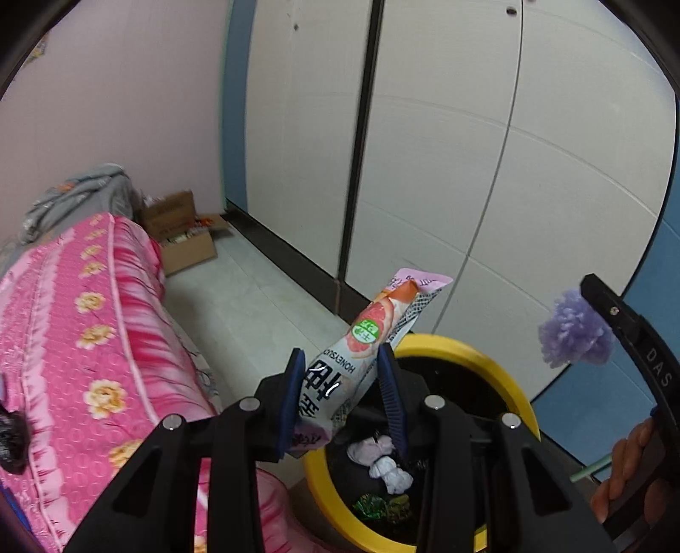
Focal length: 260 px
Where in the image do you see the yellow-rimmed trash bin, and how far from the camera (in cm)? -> [467, 353], 30.0 centimetres
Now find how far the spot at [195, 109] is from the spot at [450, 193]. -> 145.9 centimetres
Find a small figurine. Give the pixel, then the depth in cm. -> not in the image
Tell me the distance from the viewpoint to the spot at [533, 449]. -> 4.7 centimetres
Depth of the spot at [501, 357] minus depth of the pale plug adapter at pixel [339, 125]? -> not in the image
